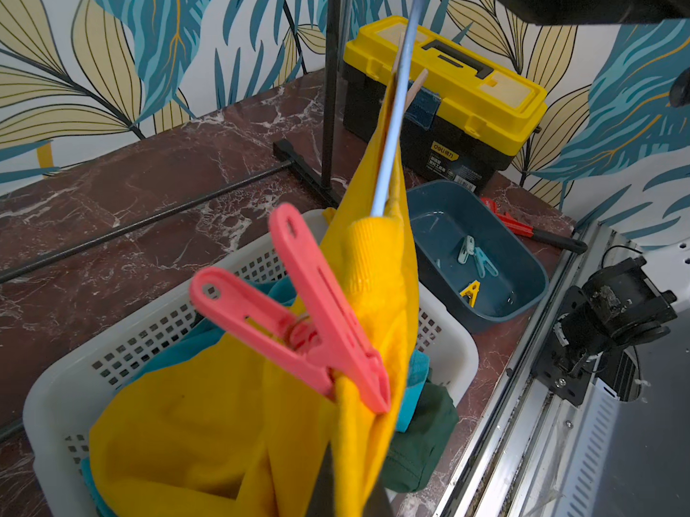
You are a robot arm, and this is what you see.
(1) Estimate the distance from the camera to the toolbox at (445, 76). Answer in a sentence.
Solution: The toolbox at (445, 76) lies at roughly 53.4 centimetres from the camera.
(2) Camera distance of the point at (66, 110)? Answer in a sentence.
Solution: The distance from the camera to the point at (66, 110) comes out to 51.1 centimetres.
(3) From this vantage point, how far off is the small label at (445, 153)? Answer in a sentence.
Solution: From the look of it, the small label at (445, 153) is 59.8 centimetres from the camera.
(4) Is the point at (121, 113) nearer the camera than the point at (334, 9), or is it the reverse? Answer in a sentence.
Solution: From the camera's viewpoint, the closer of the point at (121, 113) and the point at (334, 9) is the point at (334, 9).
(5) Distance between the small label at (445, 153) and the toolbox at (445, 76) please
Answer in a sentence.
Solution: Measured in 3D, the distance from the small label at (445, 153) to the toolbox at (445, 76) is 11.9 centimetres.
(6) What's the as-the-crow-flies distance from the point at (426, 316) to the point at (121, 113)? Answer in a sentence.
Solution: The direct distance between the point at (426, 316) and the point at (121, 113) works out to 60.8 centimetres.
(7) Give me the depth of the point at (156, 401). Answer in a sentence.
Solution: Along the camera's viewing axis, the point at (156, 401) is 26.5 centimetres out.
